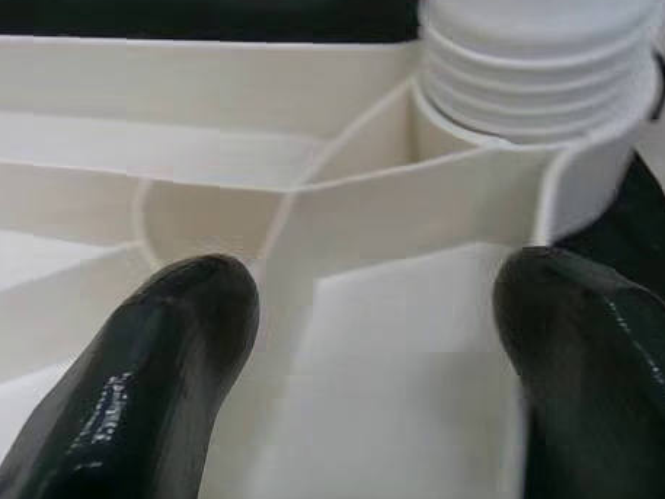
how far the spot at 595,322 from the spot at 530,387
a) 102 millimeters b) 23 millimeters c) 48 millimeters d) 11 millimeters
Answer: b)
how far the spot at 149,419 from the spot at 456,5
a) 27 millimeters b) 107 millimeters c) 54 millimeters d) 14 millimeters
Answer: b)
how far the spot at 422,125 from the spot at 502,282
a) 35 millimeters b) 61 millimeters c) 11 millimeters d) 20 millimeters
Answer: b)
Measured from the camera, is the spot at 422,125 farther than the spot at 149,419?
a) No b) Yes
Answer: b)
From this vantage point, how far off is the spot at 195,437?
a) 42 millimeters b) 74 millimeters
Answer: b)
